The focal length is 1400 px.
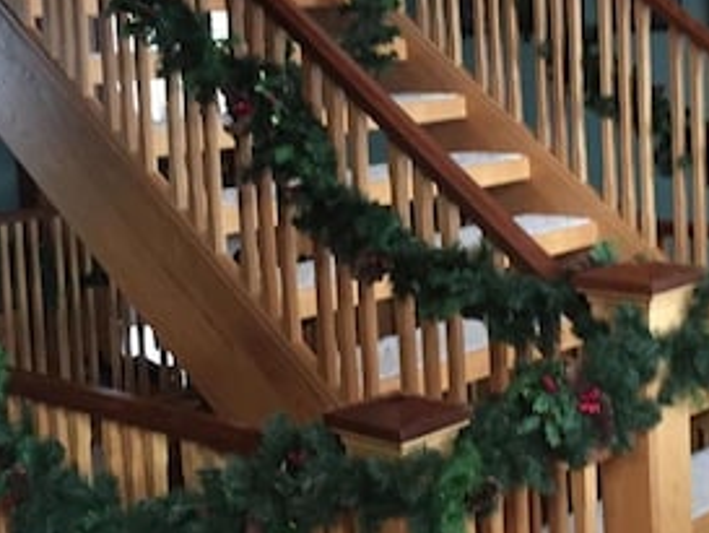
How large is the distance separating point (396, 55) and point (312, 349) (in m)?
1.45

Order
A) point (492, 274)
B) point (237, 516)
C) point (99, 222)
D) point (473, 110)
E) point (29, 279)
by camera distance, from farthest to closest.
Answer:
point (29, 279) → point (473, 110) → point (99, 222) → point (492, 274) → point (237, 516)

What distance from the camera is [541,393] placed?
8.19 ft

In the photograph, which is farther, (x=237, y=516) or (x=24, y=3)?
(x=24, y=3)

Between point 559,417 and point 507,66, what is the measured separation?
2.15 metres

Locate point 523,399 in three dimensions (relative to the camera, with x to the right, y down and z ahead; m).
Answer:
(0.30, 0.24, 2.50)

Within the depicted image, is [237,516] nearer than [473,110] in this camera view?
Yes

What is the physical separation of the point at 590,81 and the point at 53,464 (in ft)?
7.31

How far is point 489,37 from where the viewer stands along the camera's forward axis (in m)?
4.85

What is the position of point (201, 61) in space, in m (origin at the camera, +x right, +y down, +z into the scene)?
(-0.37, -0.50, 3.41)

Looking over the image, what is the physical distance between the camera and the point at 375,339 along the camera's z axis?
10.7 ft

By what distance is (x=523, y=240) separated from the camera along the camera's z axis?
9.46 ft

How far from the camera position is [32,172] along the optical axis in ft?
13.2

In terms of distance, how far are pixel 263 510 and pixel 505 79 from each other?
7.85 feet

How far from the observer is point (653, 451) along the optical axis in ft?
8.70

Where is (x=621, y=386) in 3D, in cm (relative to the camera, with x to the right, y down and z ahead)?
(49, 22, 256)

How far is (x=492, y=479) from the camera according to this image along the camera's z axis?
243cm

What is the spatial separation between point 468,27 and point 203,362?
2.77 meters

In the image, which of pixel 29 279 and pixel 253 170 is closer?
pixel 253 170

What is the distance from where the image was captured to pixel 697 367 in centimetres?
261

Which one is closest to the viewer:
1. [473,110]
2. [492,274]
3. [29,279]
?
[492,274]

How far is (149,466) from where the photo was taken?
2.76m

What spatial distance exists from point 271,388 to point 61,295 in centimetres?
308
